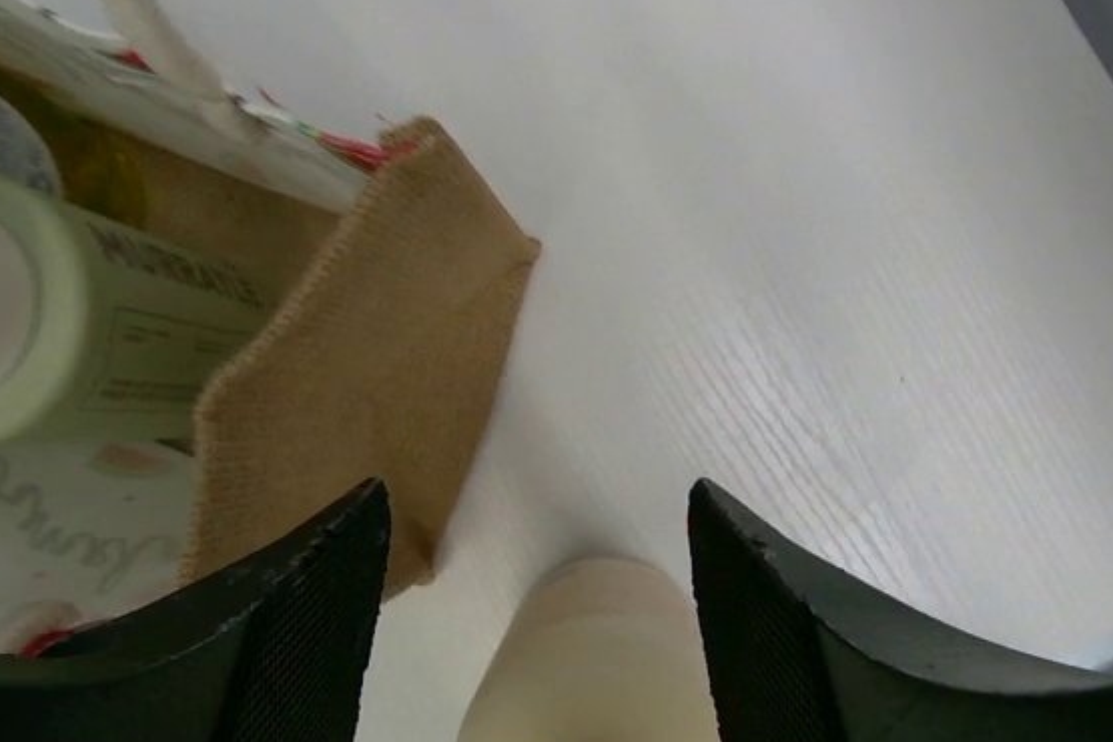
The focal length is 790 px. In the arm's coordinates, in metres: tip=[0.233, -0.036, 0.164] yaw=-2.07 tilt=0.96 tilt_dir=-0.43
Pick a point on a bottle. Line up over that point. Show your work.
Bottle: at (67, 325)
Going straight down, the gripper lands at: (579, 471)
Error right in the image ≈ -0.119 m
Error up in the image ≈ 0.037 m
Image right, in the arm's axes = (cos(yaw), sin(yaw)) = (cos(-2.07), sin(-2.07)) = (-0.479, -0.878)
Image up, in the arm's axes = (-sin(yaw), cos(yaw)) = (0.878, -0.479)
Move = error right × image right + error up × image up = -0.119 × (-0.479, -0.878) + 0.037 × (0.878, -0.479) = (0.089, 0.087) m
Goal = tip + move = (0.233, -0.036) + (0.089, 0.087) = (0.322, 0.051) m
Length of the move = √(0.089² + 0.087²) = 0.124 m
Lined up to begin with (within 0.02 m)? 0.124 ≥ 0.02, so no
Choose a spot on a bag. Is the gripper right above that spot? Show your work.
Bag: at (392, 265)
Going straight down, the gripper lands at: (579, 471)
Error right in the image ≈ -0.035 m
Error up in the image ≈ 0.049 m
Image right, in the arm's axes = (cos(yaw), sin(yaw)) = (cos(-2.07), sin(-2.07)) = (-0.479, -0.878)
Image up, in the arm's axes = (-sin(yaw), cos(yaw)) = (0.878, -0.479)
Move = error right × image right + error up × image up = -0.035 × (-0.479, -0.878) + 0.049 × (0.878, -0.479) = (0.060, 0.007) m
Goal = tip + move = (0.233, -0.036) + (0.060, 0.007) = (0.293, -0.029) m
Length of the move = √(0.060² + 0.007²) = 0.060 m
Lined up (within 0.02 m)? 0.060 ≥ 0.02, so no
